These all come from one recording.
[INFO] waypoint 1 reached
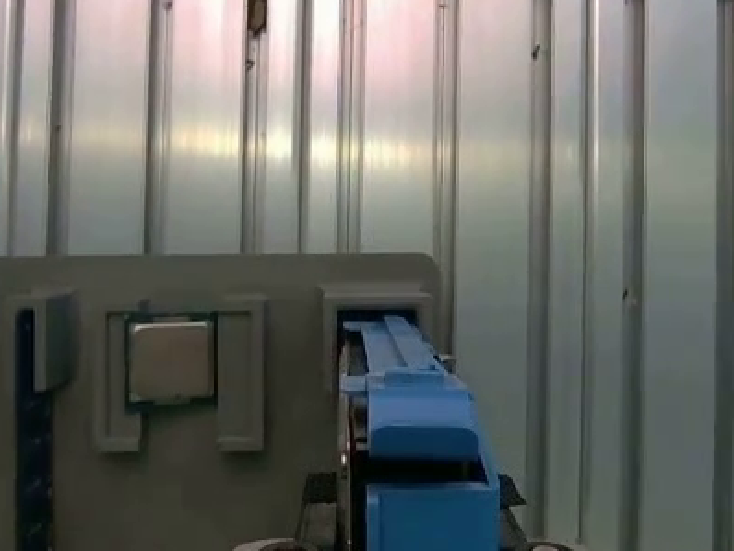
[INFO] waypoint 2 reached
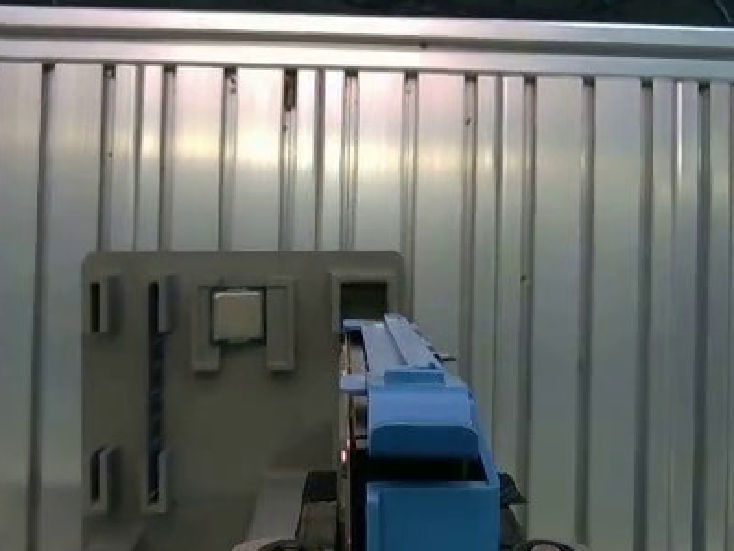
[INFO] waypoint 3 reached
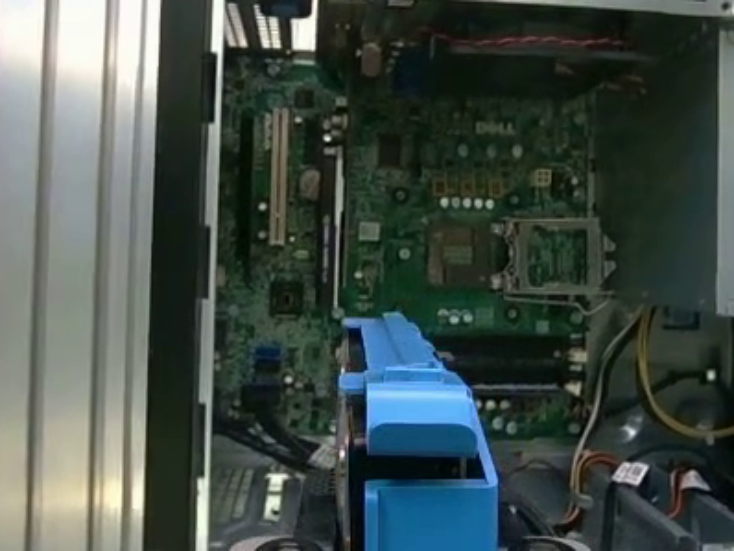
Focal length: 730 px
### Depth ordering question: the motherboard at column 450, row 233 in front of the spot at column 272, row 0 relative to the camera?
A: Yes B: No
B

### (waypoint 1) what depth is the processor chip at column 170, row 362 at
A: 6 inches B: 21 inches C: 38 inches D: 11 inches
D

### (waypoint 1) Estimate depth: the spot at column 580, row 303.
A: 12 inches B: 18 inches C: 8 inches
A

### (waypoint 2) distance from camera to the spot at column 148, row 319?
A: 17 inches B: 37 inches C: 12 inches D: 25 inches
A

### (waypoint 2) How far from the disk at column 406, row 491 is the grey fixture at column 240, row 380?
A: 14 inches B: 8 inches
A

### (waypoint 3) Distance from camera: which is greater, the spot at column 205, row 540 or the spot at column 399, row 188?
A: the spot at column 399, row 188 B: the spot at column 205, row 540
A

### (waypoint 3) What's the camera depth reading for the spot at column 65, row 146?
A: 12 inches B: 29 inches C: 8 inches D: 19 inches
D

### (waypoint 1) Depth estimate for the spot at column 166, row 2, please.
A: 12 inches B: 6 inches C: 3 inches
A

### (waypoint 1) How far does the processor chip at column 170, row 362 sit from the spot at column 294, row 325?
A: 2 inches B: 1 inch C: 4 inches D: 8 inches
A

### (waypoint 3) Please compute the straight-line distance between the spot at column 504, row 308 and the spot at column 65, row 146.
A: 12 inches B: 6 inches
A

